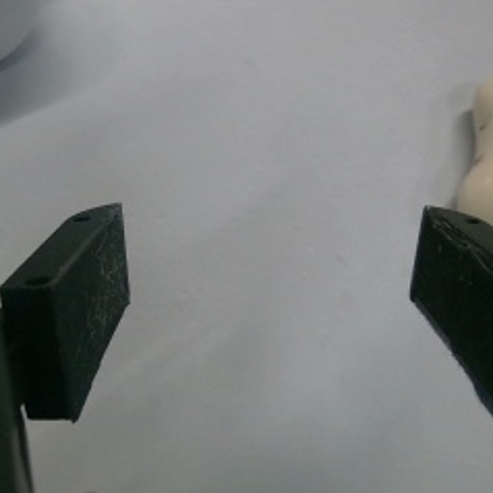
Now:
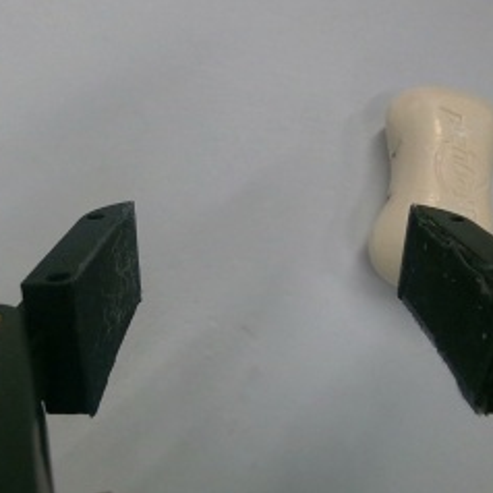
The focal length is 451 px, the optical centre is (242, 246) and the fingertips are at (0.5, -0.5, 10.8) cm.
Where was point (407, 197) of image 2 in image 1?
out of view
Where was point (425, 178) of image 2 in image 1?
out of view
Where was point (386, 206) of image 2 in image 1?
[475, 166]
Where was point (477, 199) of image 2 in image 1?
out of view
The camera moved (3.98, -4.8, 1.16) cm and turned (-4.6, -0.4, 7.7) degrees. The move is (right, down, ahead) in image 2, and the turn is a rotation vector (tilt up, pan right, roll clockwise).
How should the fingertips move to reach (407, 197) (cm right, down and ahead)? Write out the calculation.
Match in image 1: out of view, so can't triangulate
Depth by eye ≈ 17.4 cm
Right of the camera = (x - centre x) × depth / focal length = (407 - 242) × 17.4 / 451 = 6.4 cm
Down from the camera = (y - centre y) × depth / focal length = (197 - 246) × 17.4 / 451 = -1.9 cm
From the fingertips = (right, down, depth) - fingertips = (6.4, -1.9, 17.4) - (0.5, -0.5, 10.8) = (5.9, -1.4, 6.6) cm
Between the fingers? no
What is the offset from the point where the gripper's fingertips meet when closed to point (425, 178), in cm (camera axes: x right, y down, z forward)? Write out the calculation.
Match in image 1: out of view, so can't triangulate
Depth by eye ≈ 17.4 cm
Right of the camera = (x - centre x) × depth / focal length = (425 - 242) × 17.4 / 451 = 7.1 cm
Down from the camera = (y - centre y) × depth / focal length = (178 - 246) × 17.4 / 451 = -2.6 cm
From the fingertips = (right, down, depth) - fingertips = (7.1, -2.6, 17.4) - (0.5, -0.5, 10.8) = (6.6, -2.1, 6.6) cm
Between the fingers? no
